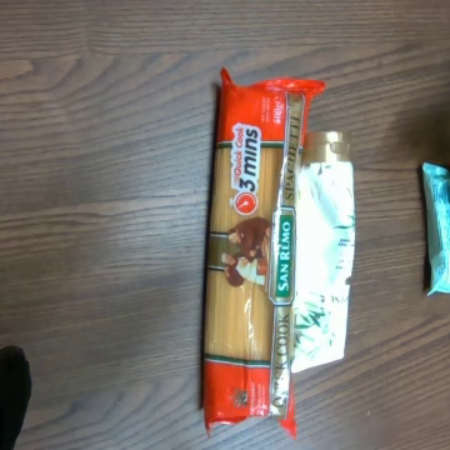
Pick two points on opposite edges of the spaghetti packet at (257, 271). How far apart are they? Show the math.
True size ≈ 28.4 cm
Endpoints: (245, 418), (273, 79)
Size in pixels = √((273 − 245)² + (418 − 79)²) = 340 px
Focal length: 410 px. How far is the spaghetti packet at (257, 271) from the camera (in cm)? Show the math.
Distance = focal length × true size ÷ size in pixels = 410 × 28.4 ÷ 340 = 34.2 cm
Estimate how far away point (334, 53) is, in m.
0.395
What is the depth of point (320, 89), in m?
0.355
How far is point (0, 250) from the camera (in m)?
0.325
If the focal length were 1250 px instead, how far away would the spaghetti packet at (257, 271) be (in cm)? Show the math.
Distance = focal length × true size ÷ size in pixels = 1250 × 28.4 ÷ 340 = 104.4 cm
